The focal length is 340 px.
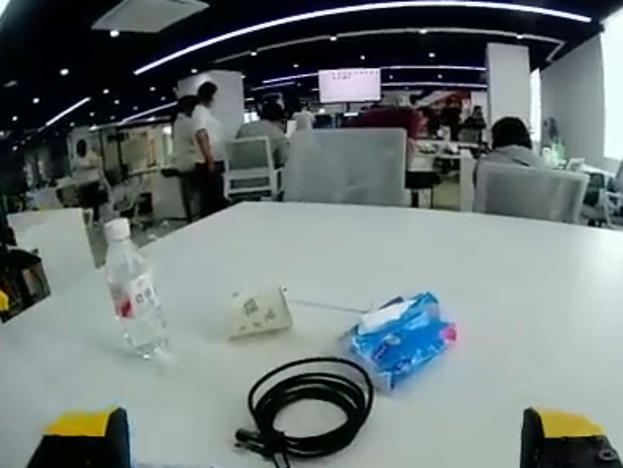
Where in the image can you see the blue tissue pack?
[403, 338]

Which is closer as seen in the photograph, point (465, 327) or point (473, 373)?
point (473, 373)

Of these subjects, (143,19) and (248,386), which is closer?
(248,386)

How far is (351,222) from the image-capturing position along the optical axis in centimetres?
91.0

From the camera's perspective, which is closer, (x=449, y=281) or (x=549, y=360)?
(x=549, y=360)

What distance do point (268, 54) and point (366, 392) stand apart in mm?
6467

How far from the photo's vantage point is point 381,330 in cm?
33.7

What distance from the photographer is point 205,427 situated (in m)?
0.28

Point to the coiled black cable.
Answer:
[305,406]

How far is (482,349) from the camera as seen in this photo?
35.7cm

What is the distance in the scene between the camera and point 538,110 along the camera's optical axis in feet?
16.67

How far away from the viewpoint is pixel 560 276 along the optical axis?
0.51 meters

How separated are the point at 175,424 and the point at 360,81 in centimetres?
383.7

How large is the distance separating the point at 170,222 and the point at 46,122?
3.39 m

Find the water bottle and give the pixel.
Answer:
(135,294)

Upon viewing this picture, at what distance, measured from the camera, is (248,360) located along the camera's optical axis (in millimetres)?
382

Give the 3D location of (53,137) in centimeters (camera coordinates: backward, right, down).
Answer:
(-445.8, -453.9, -183.3)

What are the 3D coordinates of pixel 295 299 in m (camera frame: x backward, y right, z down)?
(-0.526, -0.025, 0.103)

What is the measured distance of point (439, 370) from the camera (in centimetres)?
33.6

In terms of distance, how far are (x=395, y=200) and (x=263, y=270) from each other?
0.68 metres
